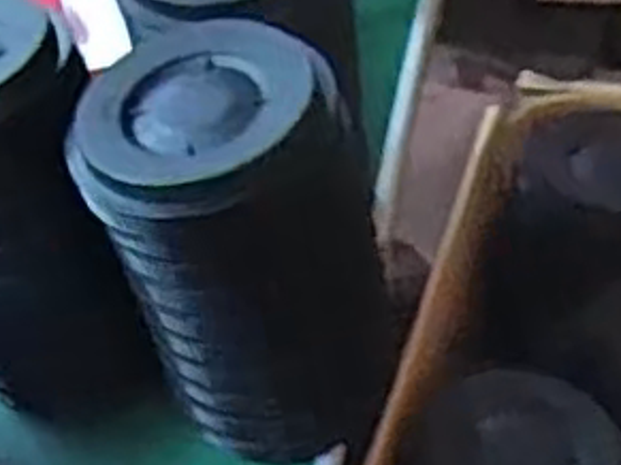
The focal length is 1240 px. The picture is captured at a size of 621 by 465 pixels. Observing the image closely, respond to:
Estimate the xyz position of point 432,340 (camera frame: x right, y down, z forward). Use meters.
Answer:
(0.071, 0.062, 0.721)

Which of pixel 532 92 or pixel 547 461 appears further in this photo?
pixel 532 92

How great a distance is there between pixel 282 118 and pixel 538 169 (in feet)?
1.113

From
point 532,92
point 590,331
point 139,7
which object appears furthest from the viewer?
point 532,92

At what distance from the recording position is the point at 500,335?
2.575ft

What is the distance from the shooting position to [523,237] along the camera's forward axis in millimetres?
806

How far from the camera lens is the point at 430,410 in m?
0.695

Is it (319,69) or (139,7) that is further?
(139,7)

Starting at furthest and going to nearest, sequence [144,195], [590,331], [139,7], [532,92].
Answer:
1. [532,92]
2. [590,331]
3. [139,7]
4. [144,195]

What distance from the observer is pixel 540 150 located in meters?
0.854

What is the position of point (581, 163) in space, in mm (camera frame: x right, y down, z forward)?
(184, -47, 841)

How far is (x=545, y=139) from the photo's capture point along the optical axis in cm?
86.2

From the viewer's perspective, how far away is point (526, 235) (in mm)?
807

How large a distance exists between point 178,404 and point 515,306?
238 mm

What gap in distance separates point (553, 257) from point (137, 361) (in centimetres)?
28.3

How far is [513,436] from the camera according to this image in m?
0.696

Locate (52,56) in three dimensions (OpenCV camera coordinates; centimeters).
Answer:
(-12.4, -8.5, 59.9)

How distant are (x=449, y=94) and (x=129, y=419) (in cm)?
87.3

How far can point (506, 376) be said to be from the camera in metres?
0.706

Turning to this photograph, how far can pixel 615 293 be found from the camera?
0.774 meters

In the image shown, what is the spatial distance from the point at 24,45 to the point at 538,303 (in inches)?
14.33

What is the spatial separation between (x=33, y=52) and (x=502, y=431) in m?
0.327

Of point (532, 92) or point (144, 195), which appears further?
point (532, 92)
